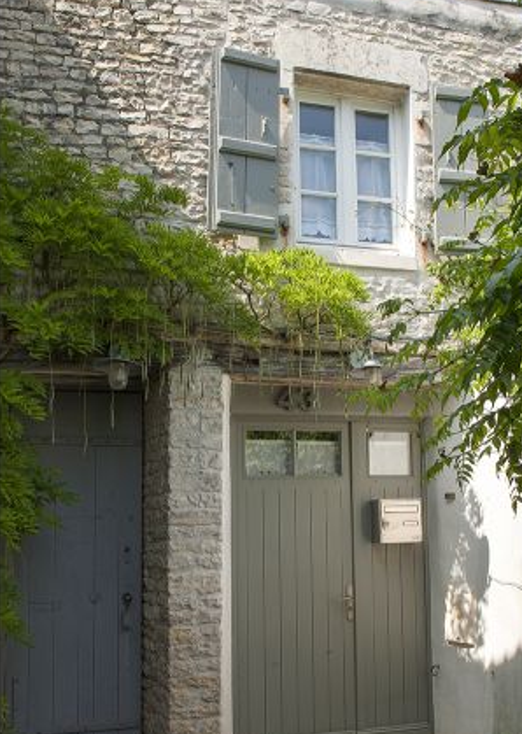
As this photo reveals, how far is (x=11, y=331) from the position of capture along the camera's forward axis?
3857 mm

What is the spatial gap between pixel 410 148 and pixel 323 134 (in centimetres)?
52

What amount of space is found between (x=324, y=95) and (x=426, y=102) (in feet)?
1.97

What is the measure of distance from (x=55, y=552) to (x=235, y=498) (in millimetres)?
1011

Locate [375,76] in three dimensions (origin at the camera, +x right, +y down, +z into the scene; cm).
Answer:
(66, -166, 464)

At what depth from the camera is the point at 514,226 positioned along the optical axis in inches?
99.6

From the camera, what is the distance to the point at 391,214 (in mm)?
4700

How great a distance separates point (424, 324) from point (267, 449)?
1158mm

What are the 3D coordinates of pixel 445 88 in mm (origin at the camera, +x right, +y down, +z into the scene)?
(1079, -1624, 4702)

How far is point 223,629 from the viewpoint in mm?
3965

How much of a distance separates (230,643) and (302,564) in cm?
75

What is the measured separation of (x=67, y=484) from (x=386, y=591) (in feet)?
6.42

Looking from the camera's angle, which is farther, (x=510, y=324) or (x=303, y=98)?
(x=303, y=98)

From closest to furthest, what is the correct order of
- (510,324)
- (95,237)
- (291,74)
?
(510,324), (95,237), (291,74)

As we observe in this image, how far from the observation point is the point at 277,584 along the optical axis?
4.55 metres

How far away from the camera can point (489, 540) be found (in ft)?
14.0

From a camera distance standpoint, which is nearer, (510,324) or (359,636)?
(510,324)

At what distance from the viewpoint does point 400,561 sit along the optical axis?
4796mm

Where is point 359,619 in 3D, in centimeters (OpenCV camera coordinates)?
(58, 148, 468)

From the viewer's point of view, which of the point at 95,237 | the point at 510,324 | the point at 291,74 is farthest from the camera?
the point at 291,74

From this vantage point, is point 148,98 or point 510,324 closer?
point 510,324

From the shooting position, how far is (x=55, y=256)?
3.80 metres

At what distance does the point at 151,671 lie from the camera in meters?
4.14
